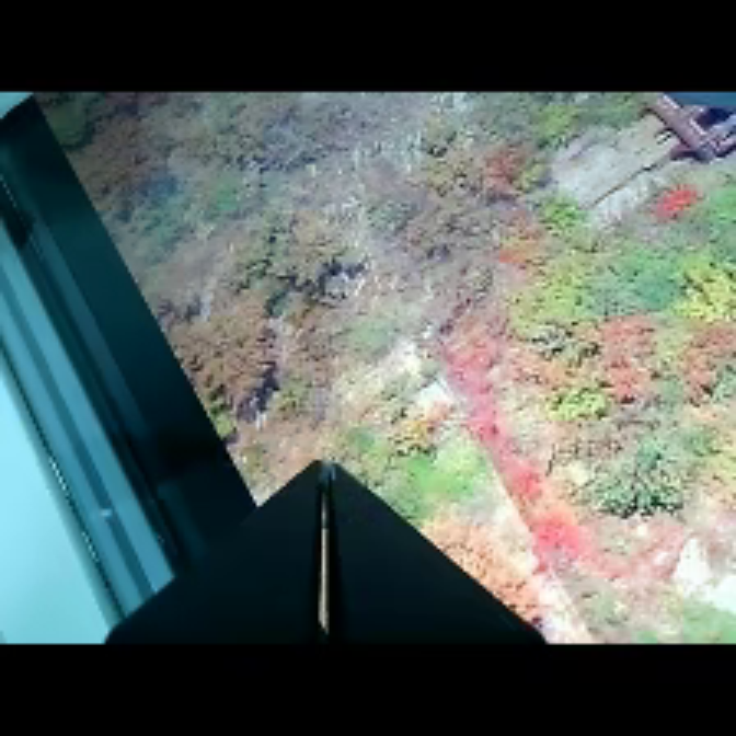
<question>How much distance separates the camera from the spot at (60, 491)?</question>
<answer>~0.452 meters</answer>
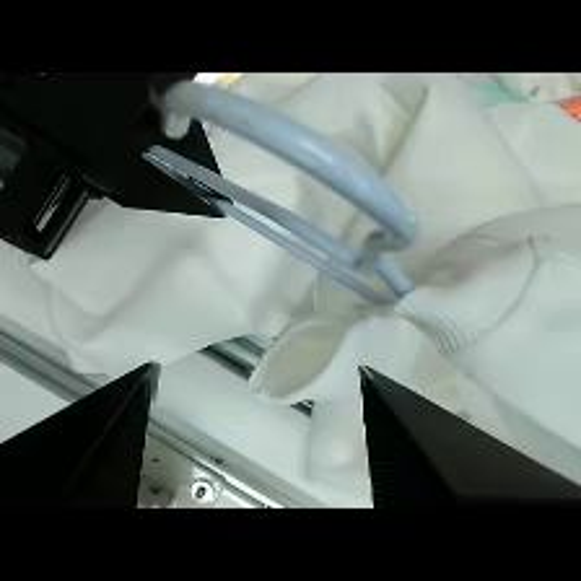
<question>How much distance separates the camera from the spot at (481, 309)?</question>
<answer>~0.217 meters</answer>
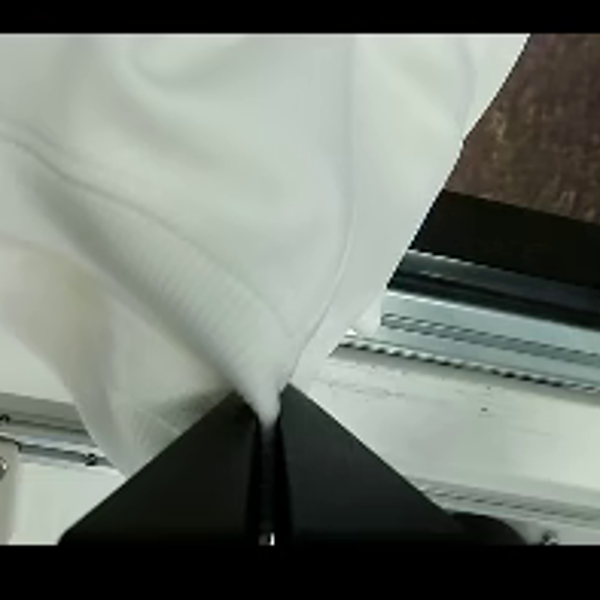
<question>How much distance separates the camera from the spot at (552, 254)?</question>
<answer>~0.395 meters</answer>
